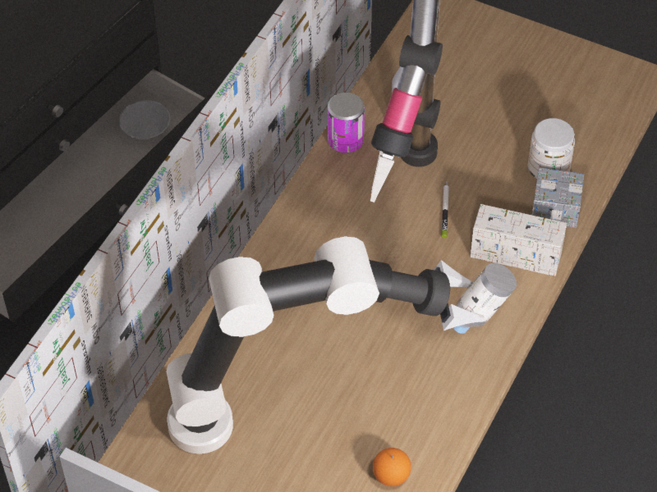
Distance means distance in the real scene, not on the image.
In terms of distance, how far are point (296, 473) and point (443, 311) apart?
0.404 metres

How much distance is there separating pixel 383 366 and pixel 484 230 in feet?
1.069

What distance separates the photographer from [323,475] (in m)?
3.015

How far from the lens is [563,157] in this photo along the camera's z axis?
10.995 ft

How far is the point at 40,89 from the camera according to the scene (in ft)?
12.587

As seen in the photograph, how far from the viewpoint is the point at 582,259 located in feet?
13.580

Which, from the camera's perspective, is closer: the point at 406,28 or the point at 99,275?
the point at 99,275

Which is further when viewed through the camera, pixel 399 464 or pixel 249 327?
pixel 399 464

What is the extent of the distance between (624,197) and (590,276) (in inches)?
10.60

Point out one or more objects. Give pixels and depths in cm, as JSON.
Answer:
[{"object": "box", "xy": [558, 195], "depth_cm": 330.9}]

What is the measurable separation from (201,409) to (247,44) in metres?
1.834

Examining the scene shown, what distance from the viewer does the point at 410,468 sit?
2.977m

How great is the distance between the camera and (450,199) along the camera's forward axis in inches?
133.43

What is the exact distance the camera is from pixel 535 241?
3.207 m

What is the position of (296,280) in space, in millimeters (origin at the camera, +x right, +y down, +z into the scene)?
(-53, 57, 2782)

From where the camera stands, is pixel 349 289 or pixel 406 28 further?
pixel 406 28

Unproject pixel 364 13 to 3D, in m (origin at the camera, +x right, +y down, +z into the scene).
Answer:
(0.082, -0.534, 3.888)

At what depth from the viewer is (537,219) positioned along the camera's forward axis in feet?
10.624
